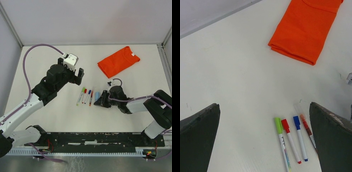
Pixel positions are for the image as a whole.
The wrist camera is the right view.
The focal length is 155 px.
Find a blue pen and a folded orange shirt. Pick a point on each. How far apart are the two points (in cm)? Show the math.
Blue pen: pixel (300, 139), depth ≈ 36.4 cm
Folded orange shirt: pixel (305, 28), depth ≈ 48.0 cm
Gap across the image ≈ 30.9 cm
Depth gap = 48.0 − 36.4 = 11.6 cm
Distance = √(gap across the image² + depth gap²) = √(30.9² + 11.6²) = 33.0 cm
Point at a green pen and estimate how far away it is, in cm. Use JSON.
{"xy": [280, 139], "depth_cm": 36.7}
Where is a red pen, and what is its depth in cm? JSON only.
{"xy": [290, 139], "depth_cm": 36.6}
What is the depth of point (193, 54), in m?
0.490
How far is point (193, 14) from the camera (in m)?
0.509
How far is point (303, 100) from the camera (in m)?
0.408
